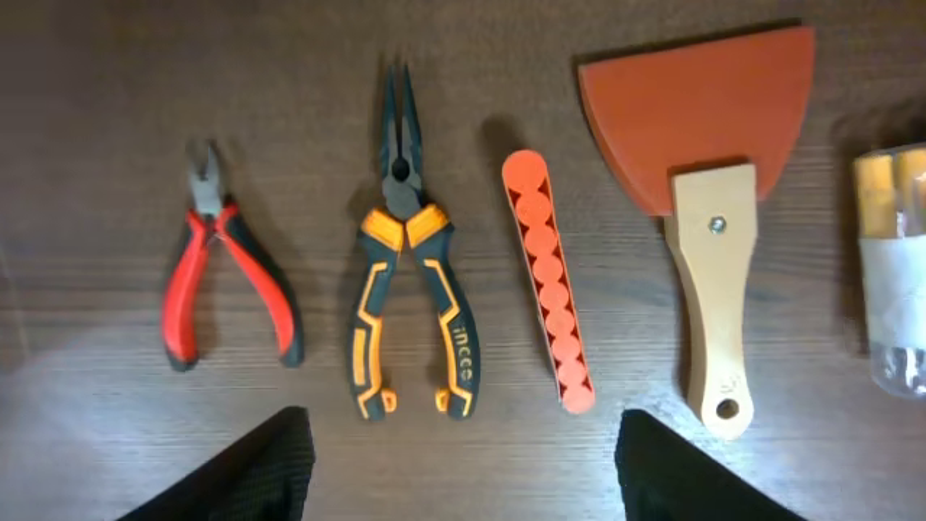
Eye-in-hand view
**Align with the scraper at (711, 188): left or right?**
right

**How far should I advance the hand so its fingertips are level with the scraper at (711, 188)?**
0.123m

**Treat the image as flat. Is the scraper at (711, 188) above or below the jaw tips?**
above

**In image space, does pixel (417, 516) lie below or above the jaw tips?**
below

